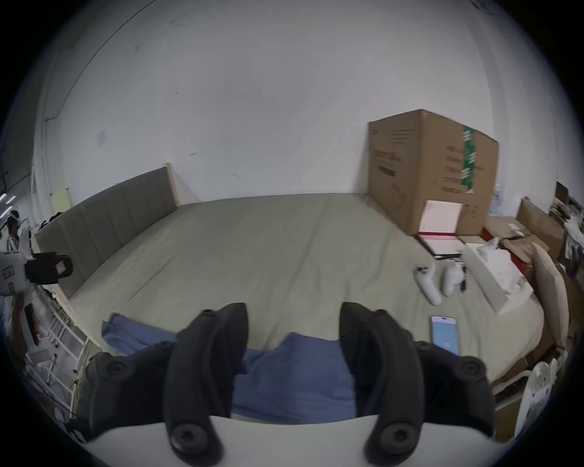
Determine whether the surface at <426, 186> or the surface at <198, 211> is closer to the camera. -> the surface at <426, 186>
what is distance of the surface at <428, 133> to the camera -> approximately 0.407 m
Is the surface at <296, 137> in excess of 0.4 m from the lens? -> yes
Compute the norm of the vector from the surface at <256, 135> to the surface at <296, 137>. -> approximately 0.262 m
